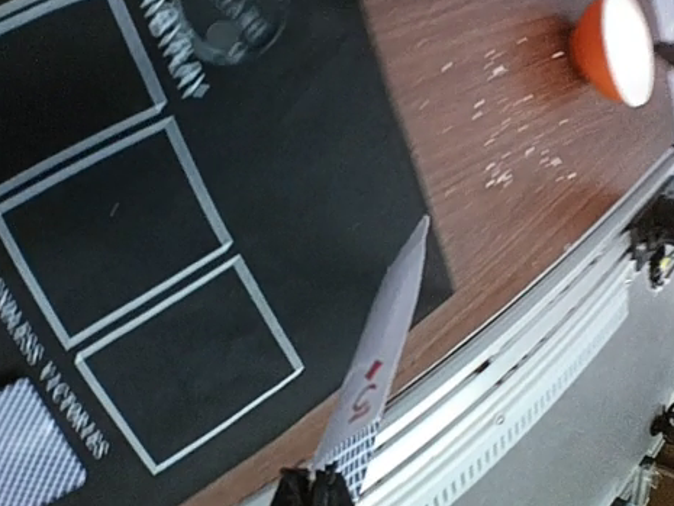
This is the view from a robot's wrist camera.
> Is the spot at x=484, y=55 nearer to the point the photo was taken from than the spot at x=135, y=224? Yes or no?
no
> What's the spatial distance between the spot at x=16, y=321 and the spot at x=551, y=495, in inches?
approx. 22.8 inches
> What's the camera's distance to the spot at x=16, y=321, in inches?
approx. 7.3 inches
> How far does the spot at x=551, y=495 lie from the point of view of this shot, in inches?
approx. 19.9 inches
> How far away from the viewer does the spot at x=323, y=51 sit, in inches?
approx. 10.1 inches
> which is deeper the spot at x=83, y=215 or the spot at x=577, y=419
the spot at x=577, y=419
